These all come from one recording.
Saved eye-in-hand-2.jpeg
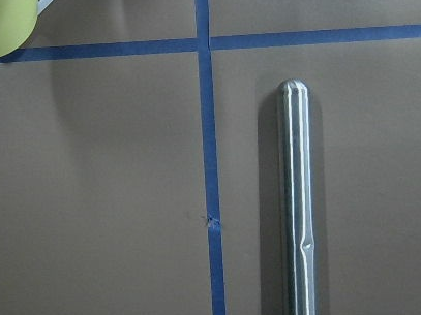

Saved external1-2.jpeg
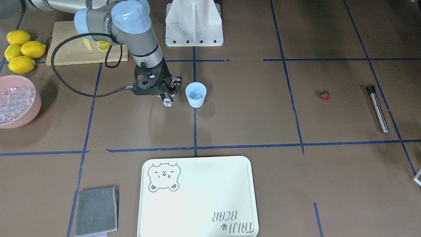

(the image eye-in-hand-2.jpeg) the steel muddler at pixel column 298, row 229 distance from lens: 35 cm.
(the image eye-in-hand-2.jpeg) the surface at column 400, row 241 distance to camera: 37 cm.
